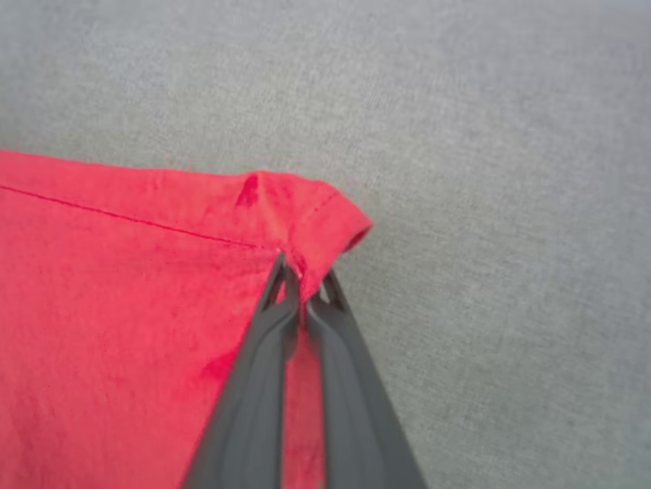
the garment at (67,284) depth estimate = 18 centimeters
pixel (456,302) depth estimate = 19 centimeters
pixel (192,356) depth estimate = 17 centimeters
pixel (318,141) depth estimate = 21 centimeters
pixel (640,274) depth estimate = 19 centimeters
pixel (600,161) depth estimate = 20 centimeters
